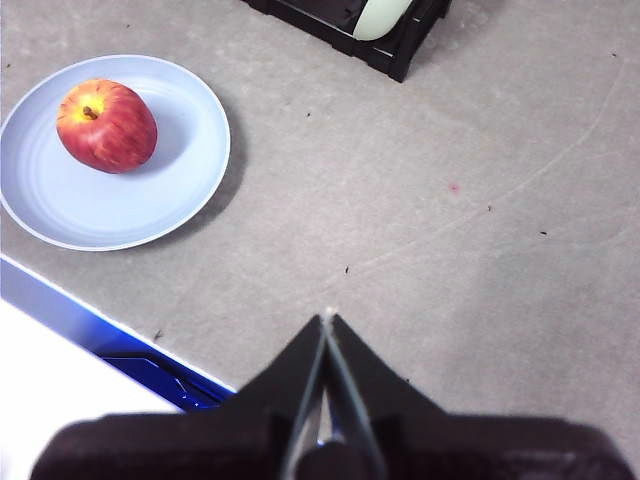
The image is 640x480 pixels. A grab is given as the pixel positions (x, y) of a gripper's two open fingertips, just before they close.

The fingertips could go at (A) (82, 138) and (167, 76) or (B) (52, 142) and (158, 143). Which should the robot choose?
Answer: B

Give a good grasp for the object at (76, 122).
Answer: [[57, 157], [159, 104]]

